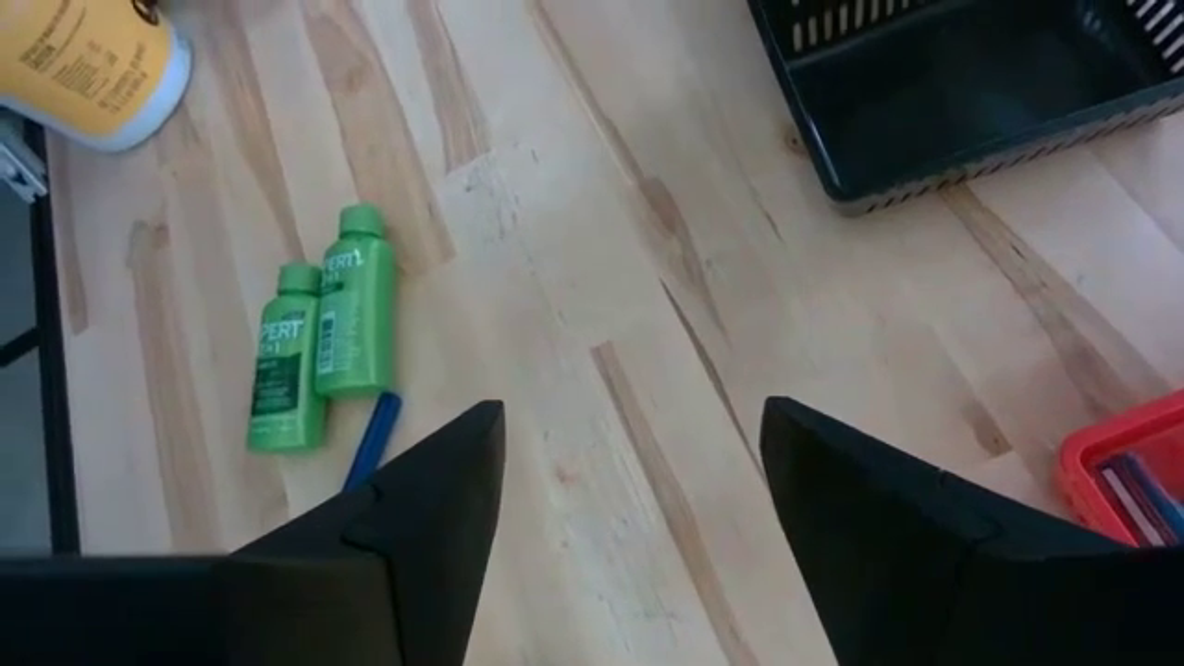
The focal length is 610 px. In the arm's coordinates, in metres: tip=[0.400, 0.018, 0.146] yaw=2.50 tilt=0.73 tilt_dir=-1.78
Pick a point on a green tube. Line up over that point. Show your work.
Green tube: at (285, 404)
Spot straight below the gripper: (746, 477)
Gap right in the picture ≈ -0.211 m
Gap up in the picture ≈ 0.035 m
Picture right, in the arm's axes = (cos(yaw), sin(yaw)) = (cos(2.50), sin(2.50)) = (-0.801, 0.598)
Picture up, in the arm's axes = (-sin(yaw), cos(yaw)) = (-0.598, -0.801)
Move = gap right × picture right + gap up × picture up = -0.211 × (-0.801, 0.598) + 0.035 × (-0.598, -0.801) = (0.148, -0.154) m
New position = tip + move = (0.400, 0.018) + (0.148, -0.154) = (0.548, -0.136) m
Length of the move = √(0.148² + (-0.154)²) = 0.214 m
Already lined up (within 0.02 m)? 0.214 ≥ 0.02, so no
